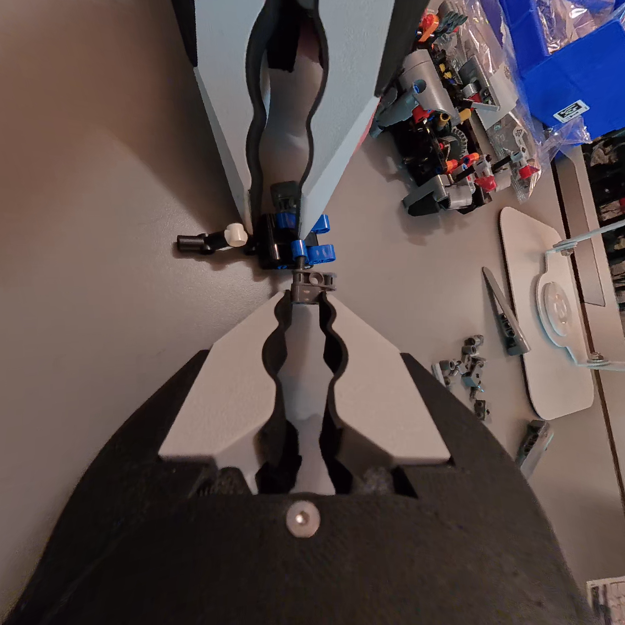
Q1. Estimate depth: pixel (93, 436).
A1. 10.1 centimeters

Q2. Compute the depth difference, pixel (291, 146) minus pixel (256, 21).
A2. 7.8 centimeters

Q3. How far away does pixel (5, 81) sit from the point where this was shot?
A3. 10.9 centimeters

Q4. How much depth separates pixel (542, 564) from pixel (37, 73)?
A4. 6.8 centimeters

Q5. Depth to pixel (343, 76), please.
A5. 10.6 centimeters

